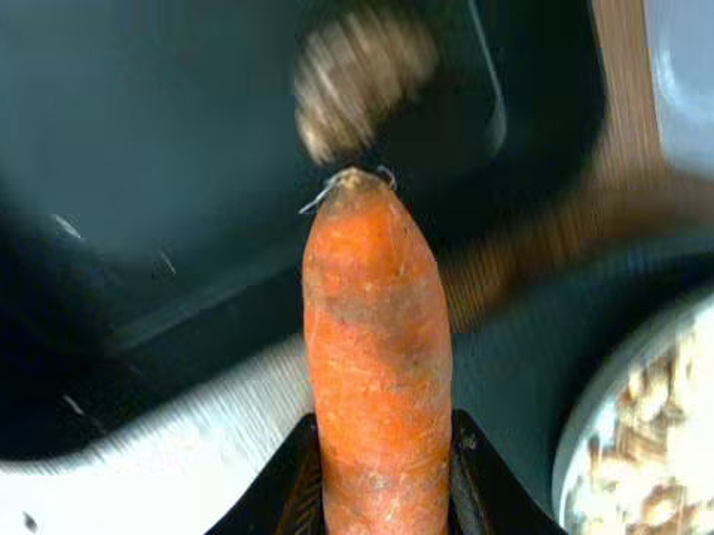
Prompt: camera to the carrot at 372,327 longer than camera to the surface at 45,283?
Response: no

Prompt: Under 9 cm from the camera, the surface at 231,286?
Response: no

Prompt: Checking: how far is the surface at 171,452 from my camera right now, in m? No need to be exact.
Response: 0.18 m

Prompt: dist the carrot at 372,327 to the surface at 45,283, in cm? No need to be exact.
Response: 13 cm

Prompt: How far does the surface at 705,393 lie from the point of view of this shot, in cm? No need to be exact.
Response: 22 cm

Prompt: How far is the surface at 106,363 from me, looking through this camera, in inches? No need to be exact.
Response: 6 in

